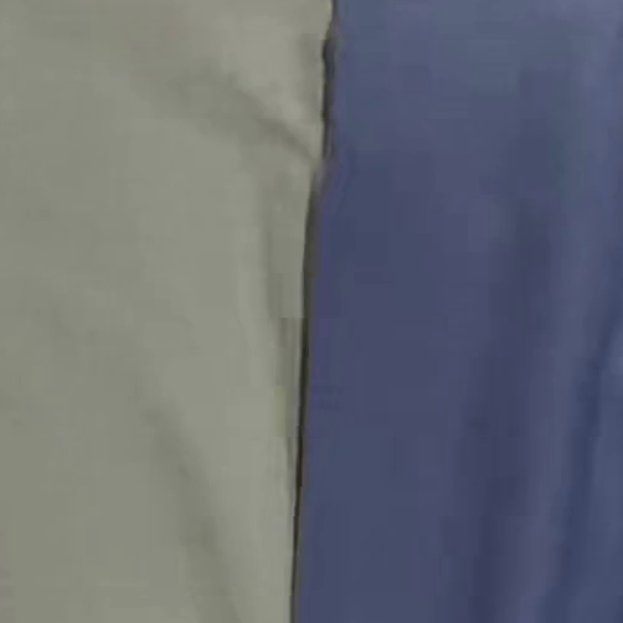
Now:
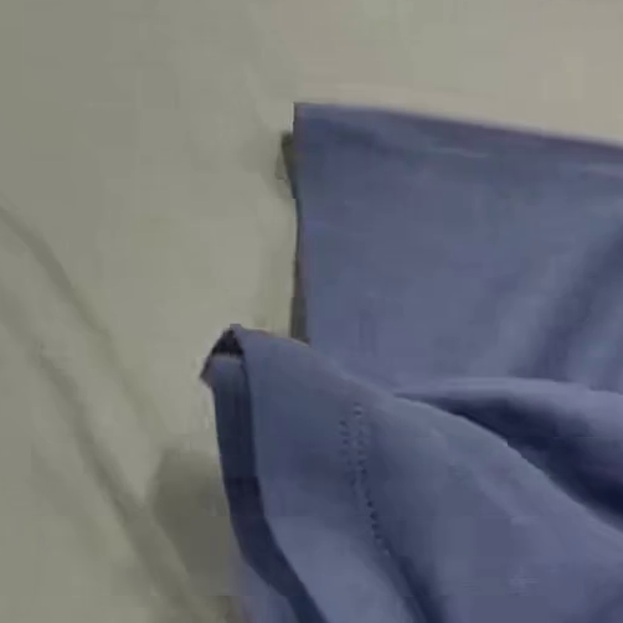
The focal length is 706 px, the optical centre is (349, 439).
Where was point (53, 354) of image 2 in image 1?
[138, 35]
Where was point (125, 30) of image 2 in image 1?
out of view
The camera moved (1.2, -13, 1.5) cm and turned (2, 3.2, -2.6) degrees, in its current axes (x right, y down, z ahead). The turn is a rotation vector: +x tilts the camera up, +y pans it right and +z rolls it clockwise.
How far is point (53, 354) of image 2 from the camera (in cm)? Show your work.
In image 1: (138, 35)
Lens distortion: too large to triangulate
Depth by eye ≈ 23.6 cm
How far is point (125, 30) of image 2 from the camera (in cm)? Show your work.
In image 1: out of view, so can't triangulate
Depth by eye ≈ 40.6 cm
